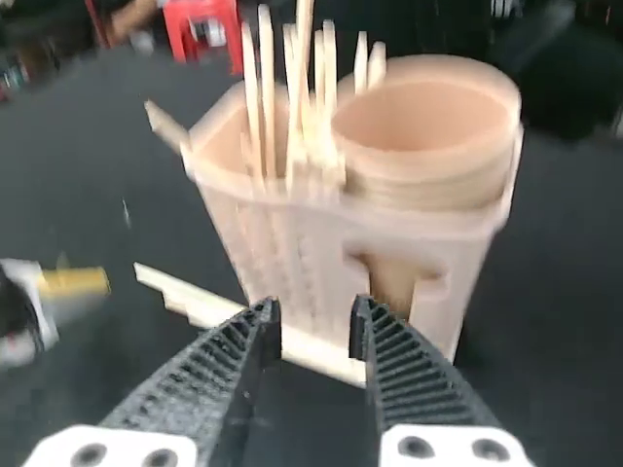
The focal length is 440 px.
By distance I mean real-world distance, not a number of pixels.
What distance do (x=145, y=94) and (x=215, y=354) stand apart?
48.1 centimetres

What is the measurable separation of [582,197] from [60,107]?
1.808 ft

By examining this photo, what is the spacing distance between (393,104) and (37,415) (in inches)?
11.80

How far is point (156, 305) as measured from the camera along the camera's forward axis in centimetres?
33.6

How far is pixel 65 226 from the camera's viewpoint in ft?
1.294

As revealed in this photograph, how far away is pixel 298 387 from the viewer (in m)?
0.286

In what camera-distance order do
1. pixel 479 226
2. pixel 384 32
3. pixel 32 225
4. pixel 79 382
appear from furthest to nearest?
pixel 384 32 → pixel 32 225 → pixel 79 382 → pixel 479 226

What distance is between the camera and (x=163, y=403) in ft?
0.284

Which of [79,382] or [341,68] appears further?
[341,68]

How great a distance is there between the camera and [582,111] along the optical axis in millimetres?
734

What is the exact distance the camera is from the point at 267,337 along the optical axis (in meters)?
0.120

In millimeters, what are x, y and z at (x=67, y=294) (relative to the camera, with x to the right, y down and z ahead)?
(-137, 39, 256)

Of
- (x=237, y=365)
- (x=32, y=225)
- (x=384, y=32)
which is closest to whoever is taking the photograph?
(x=237, y=365)

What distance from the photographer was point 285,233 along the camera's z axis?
213mm

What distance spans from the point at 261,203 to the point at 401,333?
110 mm

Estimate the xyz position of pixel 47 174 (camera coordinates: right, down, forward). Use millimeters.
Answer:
(-258, -52, 443)

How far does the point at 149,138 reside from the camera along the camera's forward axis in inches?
18.12

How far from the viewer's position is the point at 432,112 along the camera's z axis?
7.95 inches

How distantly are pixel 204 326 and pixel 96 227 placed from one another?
0.150m

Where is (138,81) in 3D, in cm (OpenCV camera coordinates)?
(-20.2, -17.5, 53.5)

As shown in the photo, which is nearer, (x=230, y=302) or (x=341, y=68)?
(x=230, y=302)

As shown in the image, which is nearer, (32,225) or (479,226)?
(479,226)

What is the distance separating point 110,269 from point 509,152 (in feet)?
1.016
